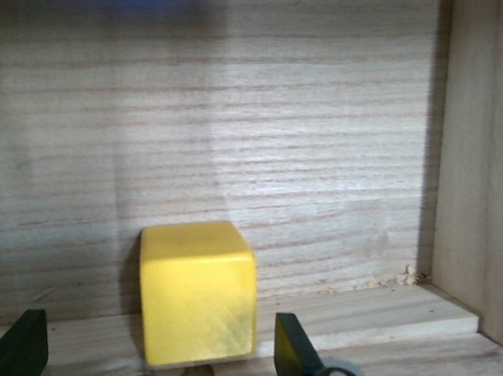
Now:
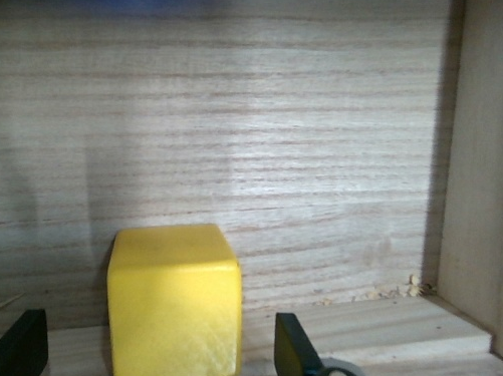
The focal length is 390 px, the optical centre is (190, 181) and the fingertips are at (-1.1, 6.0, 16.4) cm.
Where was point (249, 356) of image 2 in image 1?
[262, 338]
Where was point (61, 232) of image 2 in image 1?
[92, 230]
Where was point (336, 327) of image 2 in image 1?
[340, 312]
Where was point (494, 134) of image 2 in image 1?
[478, 137]
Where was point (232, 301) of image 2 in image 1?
[248, 287]
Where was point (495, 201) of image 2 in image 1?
[480, 196]
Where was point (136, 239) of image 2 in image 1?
[160, 234]
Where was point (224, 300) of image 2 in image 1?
[241, 286]
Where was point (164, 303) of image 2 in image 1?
[189, 290]
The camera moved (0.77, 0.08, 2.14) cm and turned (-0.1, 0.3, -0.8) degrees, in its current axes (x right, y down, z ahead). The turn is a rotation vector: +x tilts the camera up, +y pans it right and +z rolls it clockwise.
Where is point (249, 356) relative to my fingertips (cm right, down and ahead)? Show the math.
Same point in image 1: (262, 338)
Lens distortion: small
Without the rotation = (262, 338) rotated by (0.1, -0.3, 0.8) degrees = (258, 338)
Shift in y = 338 - 356 = -18 px
Pixels from centre = 338 - 181 = 157 px
Depth = (focal length × move down - pixels from centre × move ahead) / shift = (390 × 0.08 - 157 × 2.14) / (-18) = (31.2 - 335.98) / (-18) = -304.78 / (-18) = 16.9 cm
Right of the camera = (x - centre x) × depth / focal length = (249 - 190) × 16.9 / 390 = 2.6 cm
Down from the camera = (y - centre y) × depth / focal length = (356 - 181) × 16.9 / 390 = 7.6 cm
From the fingertips = (right, down, depth) - fingertips = (2.6, 7.6, 16.9) - (-1.1, 6.0, 16.4) = (3.7, 1.6, 0.5) cm
Between the fingers? maybe
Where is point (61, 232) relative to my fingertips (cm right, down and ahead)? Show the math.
Same point in image 1: (92, 230)
Lens distortion: small
Without the rotation = (92, 230) rotated by (0.1, -0.3, 0.8) degrees = (89, 228)
Shift in x = 89 - 61 = 28 px
Pixels from centre = 89 - 190 = -101 px
Depth = (focal length × move right - pixels from centre × move ahead) / shift = (390 × 0.77 - (-101) × 2.14) / 28 = (300.3 - (-216.14)) / 28 = 516.44 / 28 = 18.4 cm
Right of the camera = (x - centre x) × depth / focal length = (61 - 190) × 18.4 / 390 = -6.1 cm
Down from the camera = (y - centre y) × depth / focal length = (232 - 181) × 18.4 / 390 = 2.4 cm
From the fingertips = (right, down, depth) - fingertips = (-6.1, 2.4, 18.4) - (-1.1, 6.0, 16.4) = (-5.0, -3.6, 2.0) cm
Between the fingers? no
